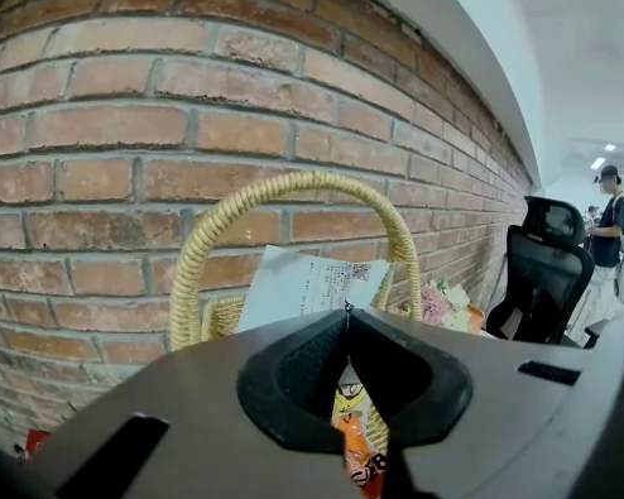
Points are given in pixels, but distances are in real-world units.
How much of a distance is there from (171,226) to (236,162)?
108mm

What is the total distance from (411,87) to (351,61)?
0.491ft

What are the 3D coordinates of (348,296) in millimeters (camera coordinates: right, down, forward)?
(23, 31, 123)

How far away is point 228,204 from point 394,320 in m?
0.094

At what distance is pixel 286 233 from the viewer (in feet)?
0.874

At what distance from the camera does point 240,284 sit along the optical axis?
264 mm

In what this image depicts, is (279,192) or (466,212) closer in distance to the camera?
(279,192)

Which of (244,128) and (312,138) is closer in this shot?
(244,128)

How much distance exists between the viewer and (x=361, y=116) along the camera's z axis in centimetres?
24.8

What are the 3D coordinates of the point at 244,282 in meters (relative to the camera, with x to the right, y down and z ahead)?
(-0.093, 0.046, 0.265)

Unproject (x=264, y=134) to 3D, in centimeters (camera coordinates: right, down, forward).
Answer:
(-6.3, -13.9, 20.9)

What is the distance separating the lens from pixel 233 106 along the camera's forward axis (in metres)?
0.182

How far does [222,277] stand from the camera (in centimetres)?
25.0

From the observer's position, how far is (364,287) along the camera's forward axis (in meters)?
0.123

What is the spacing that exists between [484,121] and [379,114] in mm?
560

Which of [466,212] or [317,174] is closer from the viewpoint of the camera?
[317,174]

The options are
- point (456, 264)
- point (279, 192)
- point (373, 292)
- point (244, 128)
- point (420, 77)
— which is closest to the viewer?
point (279, 192)

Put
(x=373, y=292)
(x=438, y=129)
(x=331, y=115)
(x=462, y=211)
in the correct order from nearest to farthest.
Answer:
(x=373, y=292) < (x=331, y=115) < (x=438, y=129) < (x=462, y=211)

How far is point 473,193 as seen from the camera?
1.609 ft

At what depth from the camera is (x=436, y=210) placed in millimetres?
410

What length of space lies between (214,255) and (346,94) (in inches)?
11.62

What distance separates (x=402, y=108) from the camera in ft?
0.882

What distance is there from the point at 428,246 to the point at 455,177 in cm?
21.5
